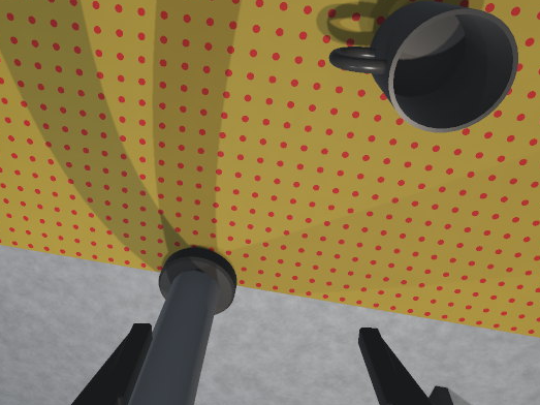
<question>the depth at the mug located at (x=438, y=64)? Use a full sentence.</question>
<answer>The depth at the mug located at (x=438, y=64) is 336 millimeters.</answer>
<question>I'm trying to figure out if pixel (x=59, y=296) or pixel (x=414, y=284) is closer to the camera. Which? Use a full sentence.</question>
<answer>The nearer to the camera, of pixel (x=59, y=296) and pixel (x=414, y=284), is pixel (x=414, y=284).</answer>
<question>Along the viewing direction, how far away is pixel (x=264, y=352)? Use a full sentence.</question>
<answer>In this image, the depth of pixel (x=264, y=352) is roughly 1721 millimeters.</answer>
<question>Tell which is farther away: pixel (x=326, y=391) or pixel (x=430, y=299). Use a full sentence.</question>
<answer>For pixel (x=326, y=391) versus pixel (x=430, y=299), the deeper object is pixel (x=326, y=391).</answer>
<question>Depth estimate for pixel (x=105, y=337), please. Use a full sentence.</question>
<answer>The picture puts pixel (x=105, y=337) at a depth of 1748 millimeters.</answer>
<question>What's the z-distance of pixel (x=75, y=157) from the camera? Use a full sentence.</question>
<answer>Pixel (x=75, y=157) appears at a camera distance of 404 millimeters.</answer>
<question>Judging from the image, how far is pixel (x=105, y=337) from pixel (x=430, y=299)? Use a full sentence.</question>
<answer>The estimated distance from pixel (x=430, y=299) to pixel (x=105, y=337) is 1646 millimeters.</answer>
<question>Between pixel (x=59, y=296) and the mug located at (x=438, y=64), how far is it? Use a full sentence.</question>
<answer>Taking depth into account, the mug located at (x=438, y=64) and pixel (x=59, y=296) are 1735 millimeters apart.</answer>
